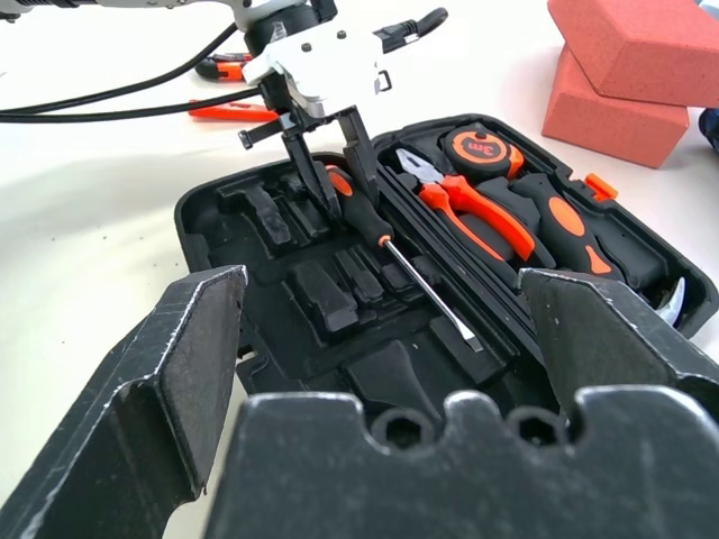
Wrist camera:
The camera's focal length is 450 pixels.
Operator: distance camera point column 311, row 345
In millimetres, please. A rough figure will do.
Robot: The camera is 250 mm from point column 311, row 345.
Operator: What's the distance from my viewpoint to point column 589, row 69 in millimetres? A rough figure will do.
Robot: 391 mm from the camera.
Operator: point column 258, row 294 further than 600 mm from cam
Reply YES or NO.
Robot: NO.
Operator: Tell me how far into the scene point column 433, row 304 sits, measured from the camera. In millimetres, please. A rough figure will do.
Robot: That's 270 mm.
Operator: distance from camera to point column 443, row 172 in millimetres? A rough figure will do.
Robot: 342 mm, roughly.
